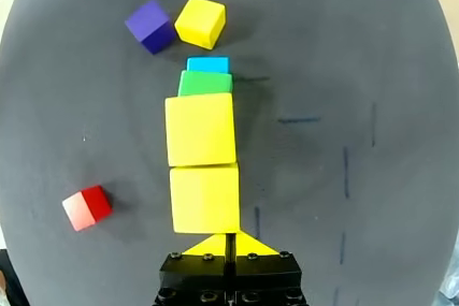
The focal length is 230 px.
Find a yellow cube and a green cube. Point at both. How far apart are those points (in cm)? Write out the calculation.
Yellow cube: pixel (204, 192), depth ≈ 9.6 cm
Green cube: pixel (195, 83), depth ≈ 12.3 cm
Difference across the image ≈ 5.7 cm
Depth difference = 12.3 − 9.6 = 2.7 cm
Straight-line distance = √(difference across the image² + depth difference²) = √(5.7² + 2.7²) = 6.3 cm
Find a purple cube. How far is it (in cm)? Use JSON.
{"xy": [149, 24], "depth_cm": 15.0}
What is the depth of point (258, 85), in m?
0.182
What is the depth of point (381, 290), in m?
0.193
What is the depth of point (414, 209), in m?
0.189
